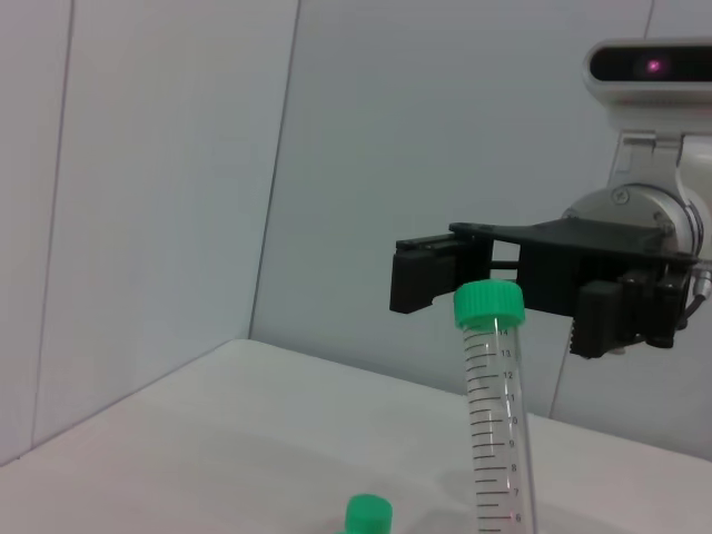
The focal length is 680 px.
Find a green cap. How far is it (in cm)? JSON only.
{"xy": [369, 512], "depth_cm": 29.4}
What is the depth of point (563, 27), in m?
0.746
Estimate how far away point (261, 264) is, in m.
0.878
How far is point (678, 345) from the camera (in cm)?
78.3
